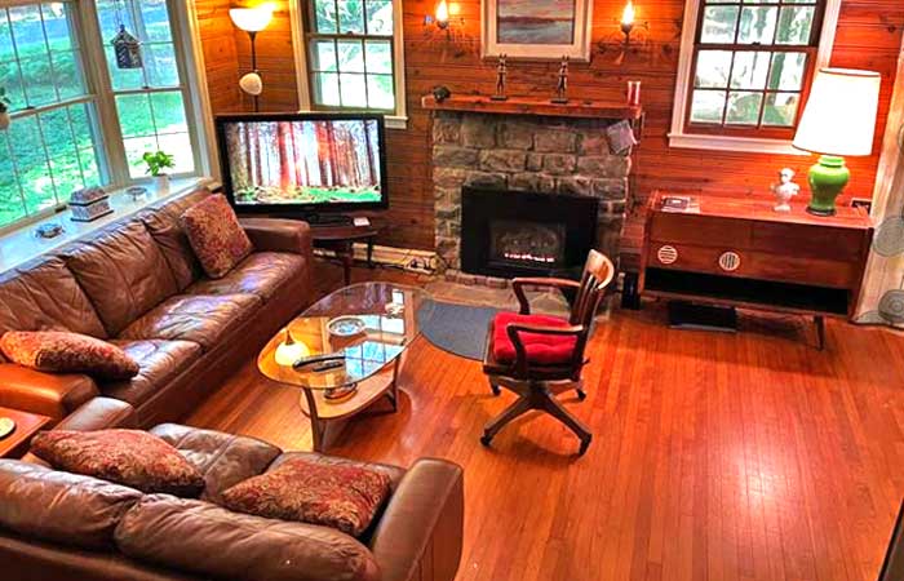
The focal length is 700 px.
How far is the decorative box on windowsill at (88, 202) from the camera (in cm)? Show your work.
Edges: (67, 204), (110, 204)
Physical size across the line of sight ≈ 24.8 cm
Size in pixels = 110 − 67 = 43 px
Depth = focal length × physical size / size in pixels = 700 × 24.8 / 43 = 403.7 cm
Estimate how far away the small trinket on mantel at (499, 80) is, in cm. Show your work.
Edges: (505, 56), (499, 100)
Physical size across the line of sight ≈ 29.8 cm
Size in pixels = √((505 − 499)² + (100 − 56)²) = 44 px
Depth = focal length × physical size / size in pixels = 700 × 29.8 / 44 = 474.1 cm
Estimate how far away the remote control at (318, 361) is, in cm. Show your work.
Edges: (293, 364), (345, 356)
Physical size across the line of sight ≈ 24.0 cm
Size in pixels = √((345 − 293)² + (364 − 356)²) = 53 px
Depth = focal length × physical size / size in pixels = 700 × 24.0 / 53 = 317.0 cm
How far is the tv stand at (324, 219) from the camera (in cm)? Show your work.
Edges: (302, 218), (353, 218)
Physical size across the line of sight ≈ 35.4 cm
Size in pixels = 353 − 302 = 51 px
Depth = focal length × physical size / size in pixels = 700 × 35.4 / 51 = 485.9 cm
